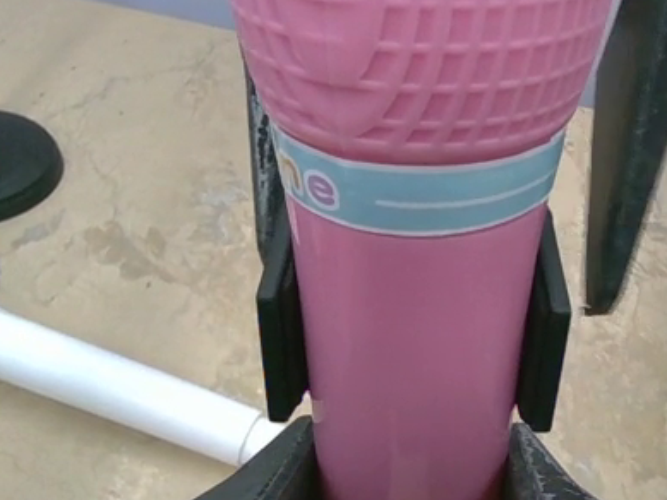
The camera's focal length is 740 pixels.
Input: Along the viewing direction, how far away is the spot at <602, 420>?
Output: 41.7 centimeters.
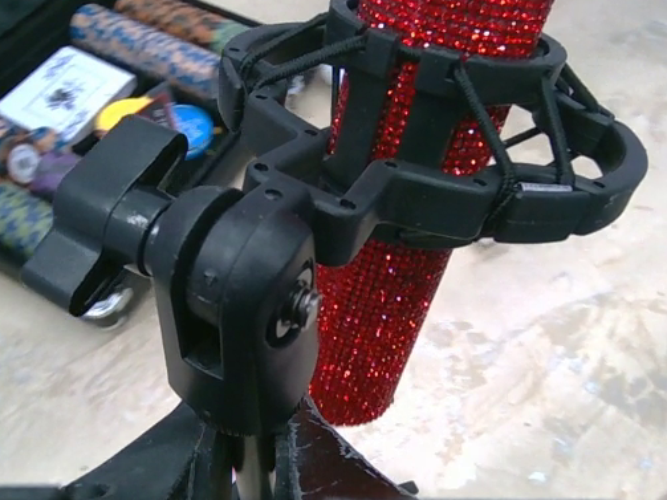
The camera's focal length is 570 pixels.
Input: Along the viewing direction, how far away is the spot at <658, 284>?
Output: 44.1 centimeters.
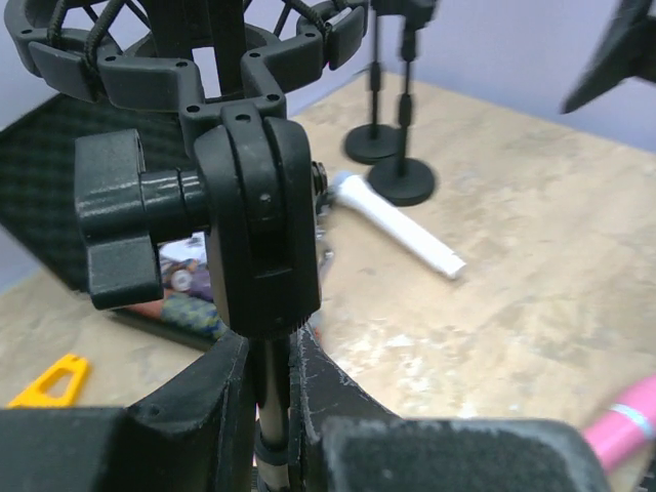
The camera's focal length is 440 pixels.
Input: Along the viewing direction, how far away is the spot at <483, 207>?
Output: 65.6 centimeters.
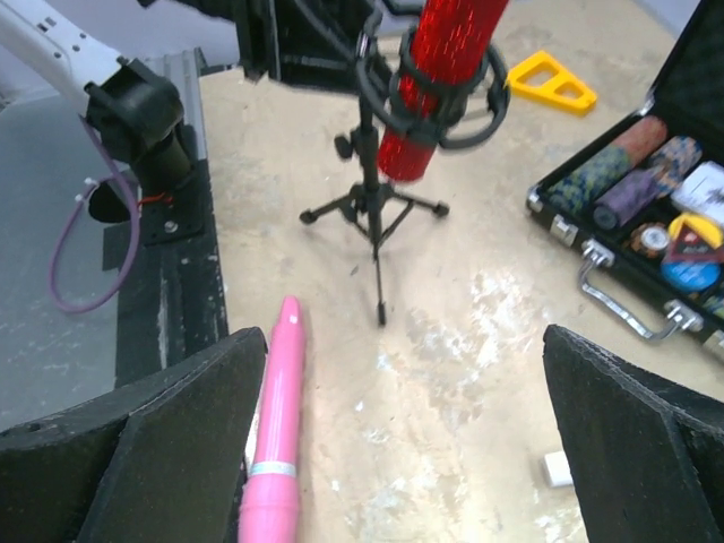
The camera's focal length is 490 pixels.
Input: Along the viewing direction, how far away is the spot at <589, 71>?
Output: 67.2 centimeters.
